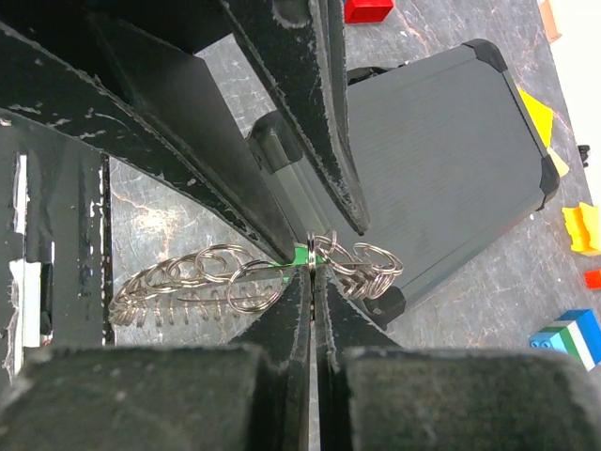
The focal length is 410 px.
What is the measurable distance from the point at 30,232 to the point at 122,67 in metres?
0.332

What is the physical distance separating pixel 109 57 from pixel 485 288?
0.525 m

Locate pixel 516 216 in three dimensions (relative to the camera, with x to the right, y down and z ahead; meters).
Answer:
(0.236, -0.010, 0.430)

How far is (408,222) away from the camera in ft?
1.223

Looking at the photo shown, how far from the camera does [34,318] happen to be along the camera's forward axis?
0.341 m

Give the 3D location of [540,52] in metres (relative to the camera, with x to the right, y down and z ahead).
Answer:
(0.416, -0.300, 0.680)

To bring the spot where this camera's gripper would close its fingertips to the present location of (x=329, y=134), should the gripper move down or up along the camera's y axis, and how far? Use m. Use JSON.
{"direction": "up", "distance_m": 0.040}

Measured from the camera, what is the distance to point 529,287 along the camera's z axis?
1.779 feet

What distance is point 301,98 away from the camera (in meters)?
0.093

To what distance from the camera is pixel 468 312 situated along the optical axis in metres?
0.496

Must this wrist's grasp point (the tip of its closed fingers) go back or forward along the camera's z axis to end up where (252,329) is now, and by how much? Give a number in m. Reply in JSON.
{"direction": "back", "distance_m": 0.061}

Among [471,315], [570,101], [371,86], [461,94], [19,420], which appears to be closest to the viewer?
[19,420]

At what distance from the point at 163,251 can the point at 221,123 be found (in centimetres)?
28.6

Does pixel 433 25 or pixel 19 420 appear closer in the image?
pixel 19 420

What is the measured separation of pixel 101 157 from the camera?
1.281ft

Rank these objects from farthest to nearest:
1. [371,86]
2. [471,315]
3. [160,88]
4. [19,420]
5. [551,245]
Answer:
1. [551,245]
2. [471,315]
3. [371,86]
4. [160,88]
5. [19,420]

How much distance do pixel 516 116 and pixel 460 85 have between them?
3.36 inches

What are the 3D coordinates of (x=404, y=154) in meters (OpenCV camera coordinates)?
(0.100, -0.068, 0.385)

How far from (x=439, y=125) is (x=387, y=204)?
112 millimetres

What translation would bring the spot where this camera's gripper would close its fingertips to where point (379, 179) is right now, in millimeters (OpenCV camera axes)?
(68, -59, 220)

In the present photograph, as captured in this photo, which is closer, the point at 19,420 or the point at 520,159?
the point at 19,420

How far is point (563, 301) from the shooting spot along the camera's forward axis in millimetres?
561

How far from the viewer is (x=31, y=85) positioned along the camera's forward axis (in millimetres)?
78

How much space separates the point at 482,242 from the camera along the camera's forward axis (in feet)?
1.330

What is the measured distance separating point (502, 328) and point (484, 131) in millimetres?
256

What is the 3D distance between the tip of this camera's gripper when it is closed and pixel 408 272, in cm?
23.3

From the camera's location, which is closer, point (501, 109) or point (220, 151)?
point (220, 151)
